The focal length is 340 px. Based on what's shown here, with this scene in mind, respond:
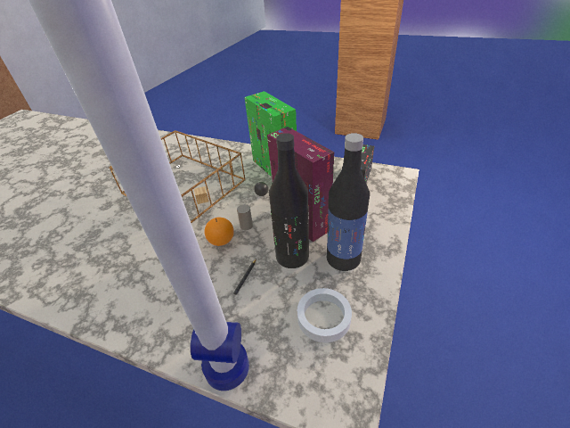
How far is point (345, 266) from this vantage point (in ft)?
2.356

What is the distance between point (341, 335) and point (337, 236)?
0.185 m

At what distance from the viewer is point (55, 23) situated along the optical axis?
19.7cm

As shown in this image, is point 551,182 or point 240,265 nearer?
point 240,265

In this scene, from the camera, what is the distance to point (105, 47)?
0.702 ft

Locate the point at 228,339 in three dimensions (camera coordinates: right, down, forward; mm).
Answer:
(-83, 184, 493)

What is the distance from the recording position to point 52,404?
3.961 ft

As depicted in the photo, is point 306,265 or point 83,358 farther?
point 83,358

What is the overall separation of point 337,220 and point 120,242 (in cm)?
54.6

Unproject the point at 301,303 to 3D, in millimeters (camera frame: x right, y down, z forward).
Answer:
(32, 172, 646)

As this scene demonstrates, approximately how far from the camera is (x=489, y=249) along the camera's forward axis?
5.356 ft

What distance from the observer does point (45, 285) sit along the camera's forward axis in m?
0.745

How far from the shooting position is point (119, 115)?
24.0 centimetres

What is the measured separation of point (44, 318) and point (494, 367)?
4.593ft

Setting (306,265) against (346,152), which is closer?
(346,152)

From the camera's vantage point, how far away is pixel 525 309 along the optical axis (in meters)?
1.381

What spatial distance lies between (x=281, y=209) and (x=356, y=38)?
1864 millimetres
